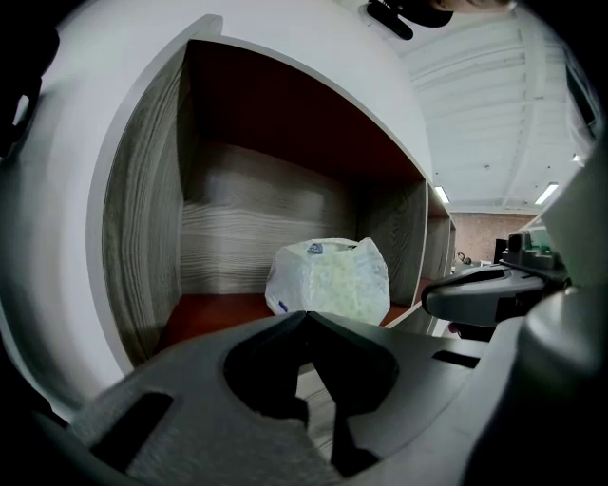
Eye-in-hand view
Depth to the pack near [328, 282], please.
13.6 centimetres
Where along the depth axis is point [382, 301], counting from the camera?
15.1 centimetres
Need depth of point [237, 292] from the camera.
18.3 centimetres
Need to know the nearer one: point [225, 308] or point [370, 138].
Point [370, 138]
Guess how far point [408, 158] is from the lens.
13.9 centimetres
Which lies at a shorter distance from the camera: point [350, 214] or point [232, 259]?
Point [232, 259]
